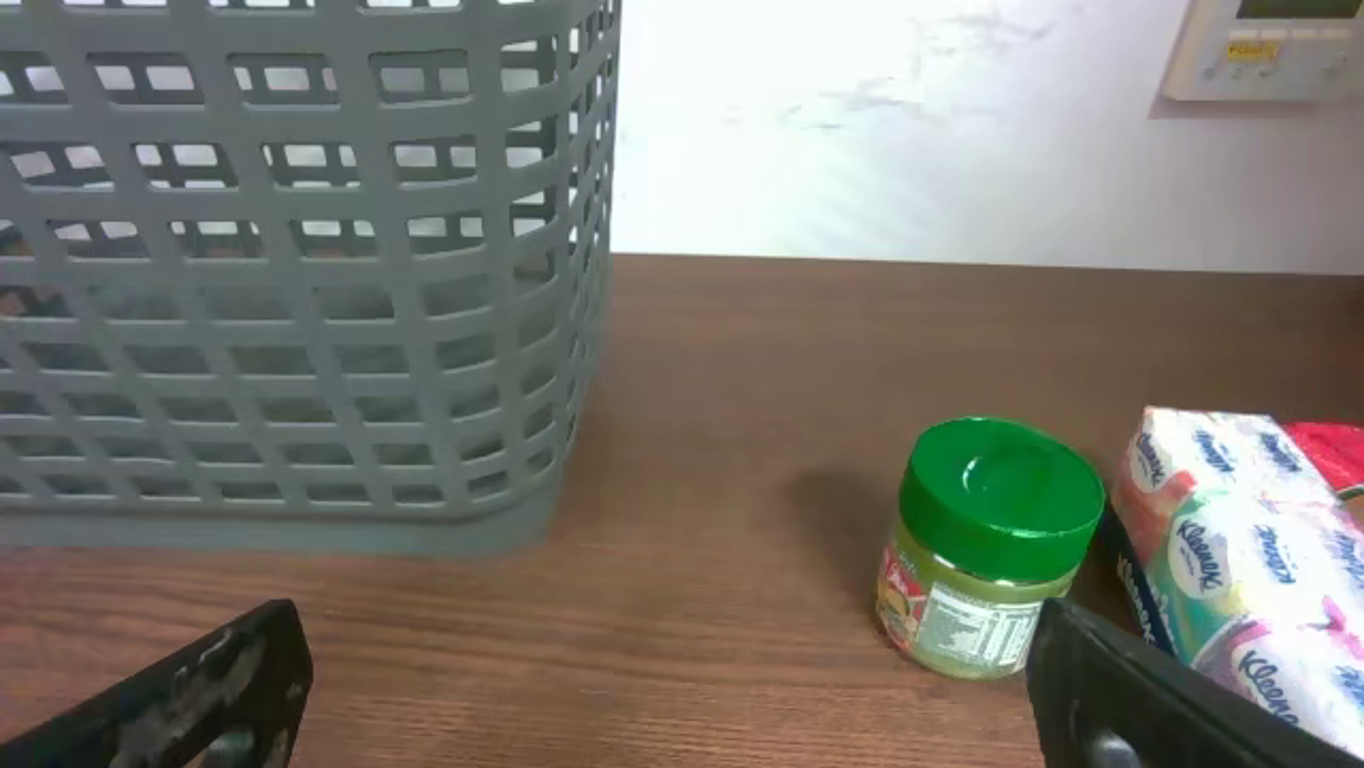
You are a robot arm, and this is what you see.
**Question:** How much does the green-labelled canister at <1002, 491> measure along its longest side?
a) 4 inches b) 2 inches c) 8 inches
**Answer:** a

**Question:** Tell me the distance from the viewpoint to the green-labelled canister at <1002, 491>.
a) 9 inches b) 5 inches c) 3 inches d) 2 inches
**Answer:** a

